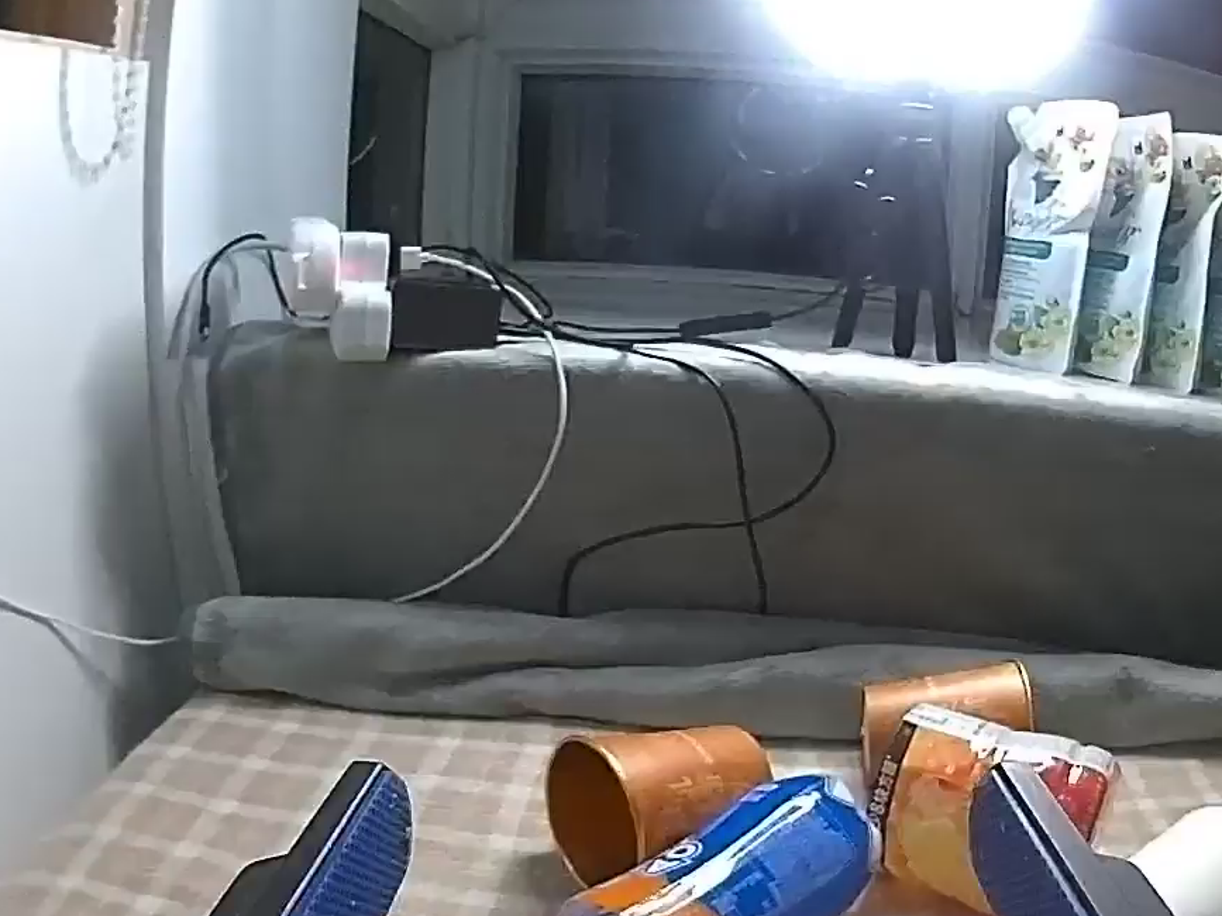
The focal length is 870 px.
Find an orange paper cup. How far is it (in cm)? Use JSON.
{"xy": [653, 785], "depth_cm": 34.1}
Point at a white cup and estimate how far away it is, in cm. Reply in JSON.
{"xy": [1217, 863], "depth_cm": 27.6}
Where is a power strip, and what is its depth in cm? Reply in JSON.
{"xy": [357, 289], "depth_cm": 45.1}
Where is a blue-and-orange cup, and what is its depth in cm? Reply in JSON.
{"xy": [723, 909], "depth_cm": 28.1}
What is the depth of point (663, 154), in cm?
117.2
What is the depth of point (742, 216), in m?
1.204
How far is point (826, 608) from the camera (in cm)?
51.1
